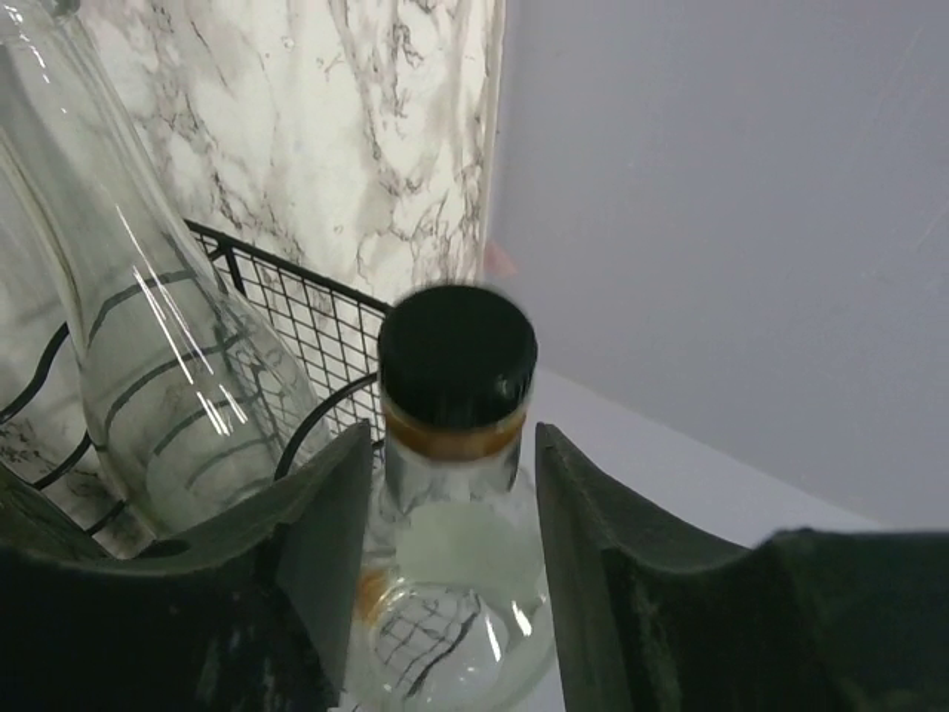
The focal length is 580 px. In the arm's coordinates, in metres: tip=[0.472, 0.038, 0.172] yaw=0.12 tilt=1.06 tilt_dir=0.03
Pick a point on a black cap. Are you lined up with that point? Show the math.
Black cap: pixel (455, 344)
Spot straight below the gripper: (70, 244)
Error right in the picture ~ -0.007 m, after correcting for the viewing angle (in raw pixels, the point is right of the landing spot)
Error up in the picture ~ 0.050 m, after correcting for the viewing angle (in raw pixels, the point is below the landing spot)
Picture right, in the arm's axes = (cos(yaw), sin(yaw)) = (cos(0.12), sin(0.12)) = (0.993, 0.120)
Picture up, in the arm's axes = (-sin(yaw), cos(yaw)) = (-0.120, 0.993)
Move = error right * picture right + error up * picture up = -0.007 * (0.993, 0.120) + 0.050 * (-0.120, 0.993) = (-0.013, 0.049) m
Target = tip + move = (0.472, 0.038) + (-0.013, 0.049) = (0.459, 0.087) m
Length of the move = sqrt((-0.013)**2 + 0.049**2) = 0.051 m
Lined up (within 0.02 m)? 0.051 >= 0.02, so no
